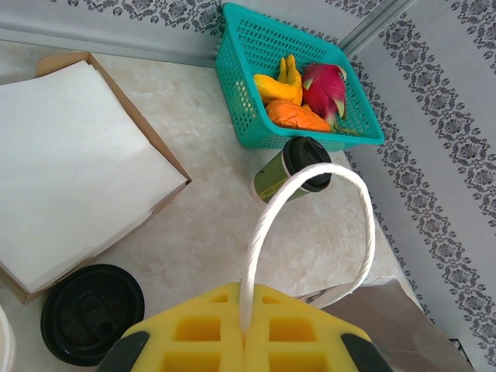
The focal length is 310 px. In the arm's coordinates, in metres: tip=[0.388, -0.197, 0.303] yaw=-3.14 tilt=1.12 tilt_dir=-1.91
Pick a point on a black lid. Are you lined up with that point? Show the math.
Black lid: pixel (97, 302)
Where the gripper would land if lowered vertically: (82, 348)
Error right in the picture ≈ 0.004 m
Error up in the picture ≈ 0.041 m
Picture right, in the arm's axes = (cos(yaw), sin(yaw)) = (cos(-3.14), sin(-3.14)) = (-1.000, -0.002)
Picture up, in the arm's axes = (-sin(yaw), cos(yaw)) = (0.002, -1.000)
Move = error right * picture right + error up * picture up = 0.004 * (-1.000, -0.002) + 0.041 * (0.002, -1.000) = (-0.004, -0.041) m
New position = tip + move = (0.388, -0.197) + (-0.004, -0.041) = (0.384, -0.238) m
Length of the move = sqrt((-0.004)^2 + (-0.041)^2) = 0.041 m
Lined up (within 0.02 m)? 0.041 >= 0.02, so no
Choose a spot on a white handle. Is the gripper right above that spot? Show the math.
White handle: pixel (246, 308)
Where the gripper would land if lowered vertically: (82, 348)
Error right in the picture ≈ -0.011 m (measured parallel to the ground, though from here the point appears right of the landing spot)
Error up in the picture ≈ -0.006 m (measured parallel to the ground, though from here the point appears above the landing spot)
Picture right, in the arm's axes = (cos(yaw), sin(yaw)) = (cos(-3.14), sin(-3.14)) = (-1.000, -0.002)
Picture up, in the arm's axes = (-sin(yaw), cos(yaw)) = (0.002, -1.000)
Move = error right * picture right + error up * picture up = -0.011 * (-1.000, -0.002) + (-0.006) * (0.002, -1.000) = (0.011, 0.006) m
New position = tip + move = (0.388, -0.197) + (0.011, 0.006) = (0.399, -0.191) m
Length of the move = sqrt(0.011^2 + 0.006^2) = 0.013 m
Lined up (within 0.02 m)? 0.013 < 0.02, so yes
